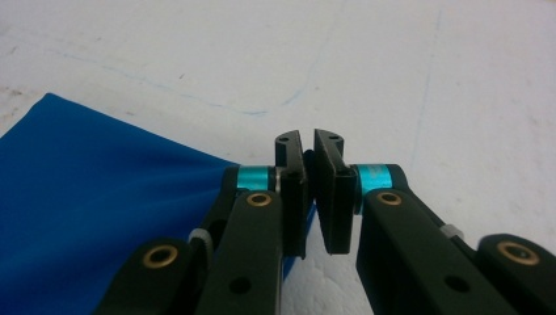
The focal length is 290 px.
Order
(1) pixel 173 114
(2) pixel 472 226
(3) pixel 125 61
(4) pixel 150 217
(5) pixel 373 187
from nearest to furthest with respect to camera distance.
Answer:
(5) pixel 373 187 < (4) pixel 150 217 < (2) pixel 472 226 < (1) pixel 173 114 < (3) pixel 125 61

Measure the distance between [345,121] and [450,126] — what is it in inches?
2.37

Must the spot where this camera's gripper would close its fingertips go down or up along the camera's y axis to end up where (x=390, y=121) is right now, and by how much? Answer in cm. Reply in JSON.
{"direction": "up", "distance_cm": 2.7}

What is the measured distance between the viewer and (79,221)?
0.128 meters

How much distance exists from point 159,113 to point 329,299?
0.134 m

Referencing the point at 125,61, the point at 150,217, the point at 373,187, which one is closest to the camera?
the point at 373,187

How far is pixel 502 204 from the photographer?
139 mm

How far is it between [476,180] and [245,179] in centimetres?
12.7

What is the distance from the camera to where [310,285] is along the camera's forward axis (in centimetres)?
12.0

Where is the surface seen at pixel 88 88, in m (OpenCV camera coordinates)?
(-0.119, -0.043, 0.178)

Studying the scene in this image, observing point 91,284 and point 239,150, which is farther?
point 239,150

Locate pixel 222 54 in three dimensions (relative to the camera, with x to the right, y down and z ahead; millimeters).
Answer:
(-38, -70, 194)

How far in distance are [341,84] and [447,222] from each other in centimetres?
9.8

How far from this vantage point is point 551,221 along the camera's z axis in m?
0.134

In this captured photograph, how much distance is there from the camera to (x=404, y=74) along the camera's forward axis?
0.184 metres

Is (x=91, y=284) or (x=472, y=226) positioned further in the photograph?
(x=472, y=226)

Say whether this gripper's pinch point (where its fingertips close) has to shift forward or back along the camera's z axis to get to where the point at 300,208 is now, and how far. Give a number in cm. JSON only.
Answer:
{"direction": "back", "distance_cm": 3.1}

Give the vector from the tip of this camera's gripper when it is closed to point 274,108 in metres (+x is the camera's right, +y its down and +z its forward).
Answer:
(-0.011, -0.035, 0.057)

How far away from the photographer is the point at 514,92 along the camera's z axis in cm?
17.6

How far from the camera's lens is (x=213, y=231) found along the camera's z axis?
6.8 centimetres

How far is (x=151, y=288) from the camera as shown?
0.152ft

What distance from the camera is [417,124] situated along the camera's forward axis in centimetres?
16.4

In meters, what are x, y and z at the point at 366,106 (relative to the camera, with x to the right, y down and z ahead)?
(0.053, -0.030, 0.170)

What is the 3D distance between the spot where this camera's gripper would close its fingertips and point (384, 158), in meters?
0.063

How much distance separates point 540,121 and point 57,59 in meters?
0.307

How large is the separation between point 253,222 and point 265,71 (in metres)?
0.142

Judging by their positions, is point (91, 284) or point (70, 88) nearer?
point (91, 284)
